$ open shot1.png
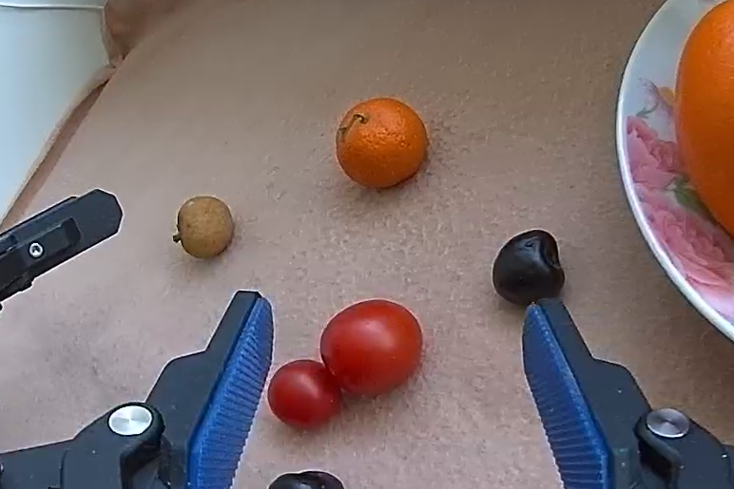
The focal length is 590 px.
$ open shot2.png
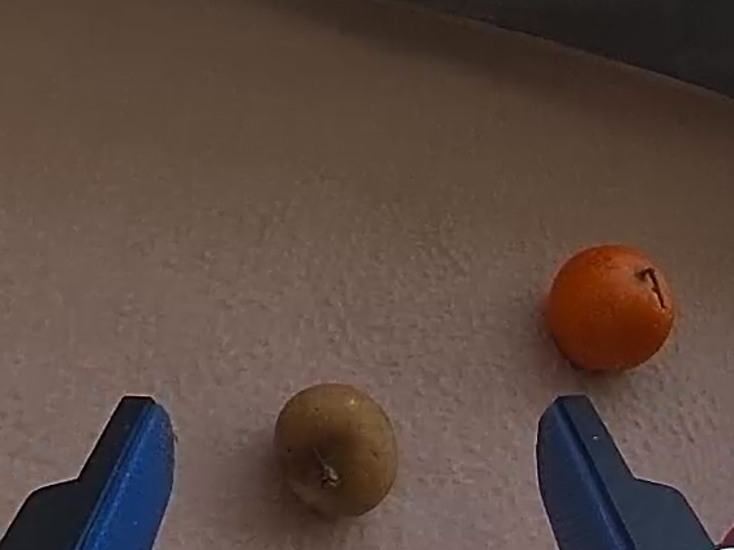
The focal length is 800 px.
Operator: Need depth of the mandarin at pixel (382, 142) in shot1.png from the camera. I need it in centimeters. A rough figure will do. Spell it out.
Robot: twenty-three centimetres
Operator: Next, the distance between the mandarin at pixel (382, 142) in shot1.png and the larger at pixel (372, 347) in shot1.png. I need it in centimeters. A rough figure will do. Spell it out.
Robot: eight centimetres
